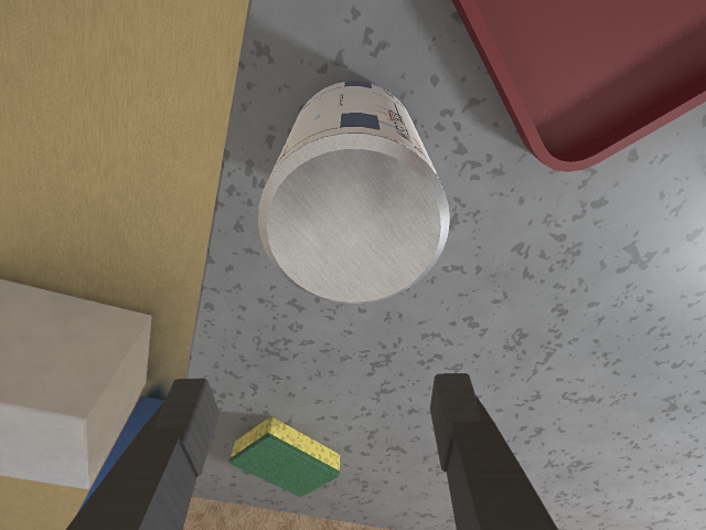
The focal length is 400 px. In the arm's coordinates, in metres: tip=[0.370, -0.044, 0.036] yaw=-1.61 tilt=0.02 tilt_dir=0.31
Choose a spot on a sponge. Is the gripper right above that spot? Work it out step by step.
Sponge: at (286, 457)
Going straight down, the gripper lands at: (332, 271)
Gap right in the picture ≈ -0.062 m
Gap up in the picture ≈ -0.277 m
Picture right, in the arm's axes = (cos(yaw), sin(yaw)) = (cos(-1.61), sin(-1.61)) = (-0.039, -0.999)
Picture up, in the arm's axes = (-sin(yaw), cos(yaw)) = (0.999, -0.039)
Move = gap right · picture right + gap up · picture up = -0.062 · (-0.039, -0.999) + (-0.277) · (0.999, -0.039) = (-0.274, 0.073) m
New position = tip + move = (0.370, -0.044) + (-0.274, 0.073) = (0.096, 0.029) m
Distance to move = √((-0.274)² + 0.073²) = 0.284 m
Lined up (within 0.02 m)? 0.284 ≥ 0.02, so no
